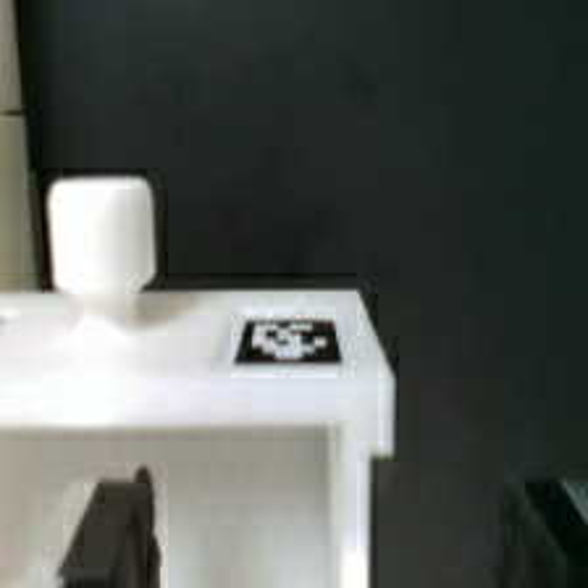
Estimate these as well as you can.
1. I'm wondering how far the surface at (311, 158) is from the surface at (360, 106).
~2.1 centimeters
2. Distance, the surface at (473, 137) to the surface at (69, 292)?
~13.3 centimeters
3. Range to the surface at (481, 35)?
~14.7 centimeters
4. distance camera the surface at (69, 292)
~8.1 centimeters
5. what is distance of the surface at (360, 106) to the camera
~15.0 centimeters
